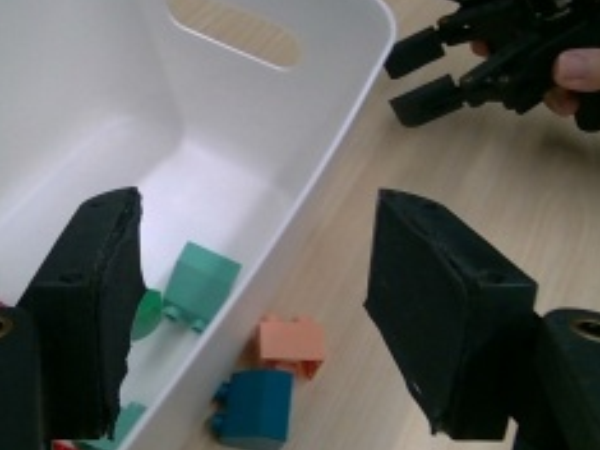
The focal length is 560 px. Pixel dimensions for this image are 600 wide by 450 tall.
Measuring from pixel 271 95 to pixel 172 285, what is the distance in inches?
4.74

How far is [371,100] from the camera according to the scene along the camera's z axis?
43.5 centimetres

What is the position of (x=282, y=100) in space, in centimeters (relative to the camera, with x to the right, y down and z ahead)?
(-1.1, -7.0, 31.6)

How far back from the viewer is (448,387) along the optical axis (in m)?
0.08

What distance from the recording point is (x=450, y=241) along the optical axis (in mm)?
87

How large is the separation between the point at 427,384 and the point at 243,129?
0.906ft

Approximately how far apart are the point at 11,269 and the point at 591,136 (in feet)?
1.38

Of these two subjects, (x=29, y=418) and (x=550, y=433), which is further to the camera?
(x=550, y=433)

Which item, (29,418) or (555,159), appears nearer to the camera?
(29,418)

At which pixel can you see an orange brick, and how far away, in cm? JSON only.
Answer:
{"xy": [289, 343], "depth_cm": 27.9}

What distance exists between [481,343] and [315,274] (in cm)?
26.2

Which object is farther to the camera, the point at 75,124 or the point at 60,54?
the point at 75,124

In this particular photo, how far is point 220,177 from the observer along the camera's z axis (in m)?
0.36

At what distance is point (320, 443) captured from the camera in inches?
11.22

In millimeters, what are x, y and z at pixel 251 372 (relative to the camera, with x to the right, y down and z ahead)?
(-24, 71, 272)

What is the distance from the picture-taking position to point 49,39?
0.946ft

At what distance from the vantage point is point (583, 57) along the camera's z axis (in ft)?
1.04

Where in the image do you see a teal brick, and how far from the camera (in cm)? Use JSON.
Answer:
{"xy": [254, 407], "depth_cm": 25.9}

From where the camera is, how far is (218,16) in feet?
1.52
